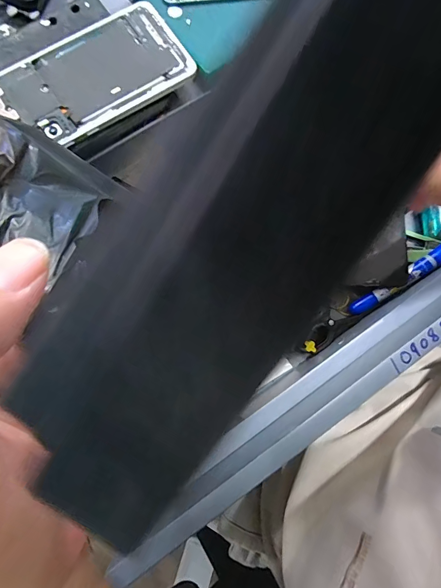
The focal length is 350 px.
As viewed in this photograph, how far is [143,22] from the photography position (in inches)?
10.71

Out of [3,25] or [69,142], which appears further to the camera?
[3,25]

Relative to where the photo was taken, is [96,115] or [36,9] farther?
[36,9]

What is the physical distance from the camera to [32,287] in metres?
0.084

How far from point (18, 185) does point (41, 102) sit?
0.149 metres

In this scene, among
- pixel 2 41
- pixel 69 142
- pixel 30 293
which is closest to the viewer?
pixel 30 293

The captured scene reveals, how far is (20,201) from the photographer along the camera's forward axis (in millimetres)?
136

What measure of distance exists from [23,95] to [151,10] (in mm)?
118

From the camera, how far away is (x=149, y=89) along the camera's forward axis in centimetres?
25.9

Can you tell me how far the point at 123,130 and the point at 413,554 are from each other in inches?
12.71

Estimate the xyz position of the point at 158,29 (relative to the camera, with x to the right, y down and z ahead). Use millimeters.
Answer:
(-47, -198, 272)

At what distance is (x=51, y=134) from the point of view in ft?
0.807

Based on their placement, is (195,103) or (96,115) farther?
(195,103)

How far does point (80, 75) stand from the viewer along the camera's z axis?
0.255 meters

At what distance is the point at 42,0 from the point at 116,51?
96 millimetres

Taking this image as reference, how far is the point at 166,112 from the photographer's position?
0.280m

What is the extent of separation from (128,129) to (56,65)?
0.065 metres

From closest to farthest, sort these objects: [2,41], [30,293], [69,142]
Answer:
[30,293], [69,142], [2,41]

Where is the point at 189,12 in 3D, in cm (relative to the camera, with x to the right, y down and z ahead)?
(-2.5, -21.9, 28.4)

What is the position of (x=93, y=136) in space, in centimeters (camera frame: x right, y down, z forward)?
(-9.2, -11.2, 25.4)

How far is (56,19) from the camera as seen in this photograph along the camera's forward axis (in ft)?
0.906

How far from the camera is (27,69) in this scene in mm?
257

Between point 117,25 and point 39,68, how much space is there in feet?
0.220
